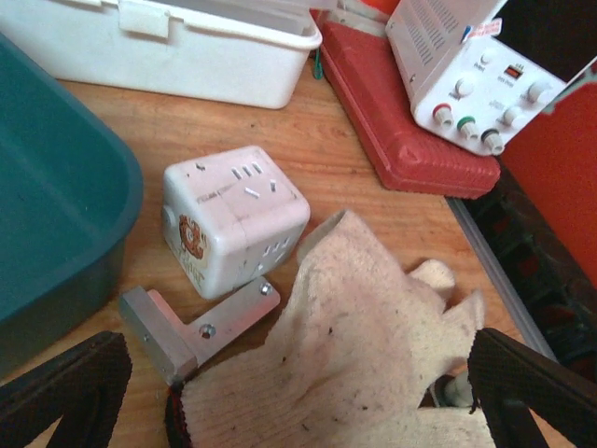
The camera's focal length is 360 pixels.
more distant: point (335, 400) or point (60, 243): Point (60, 243).
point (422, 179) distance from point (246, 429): 0.228 m.
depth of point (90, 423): 0.081 m.
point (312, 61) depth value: 0.422 m.
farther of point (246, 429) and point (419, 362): Point (419, 362).
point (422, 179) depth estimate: 0.298 m.
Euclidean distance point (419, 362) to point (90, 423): 0.159 m.
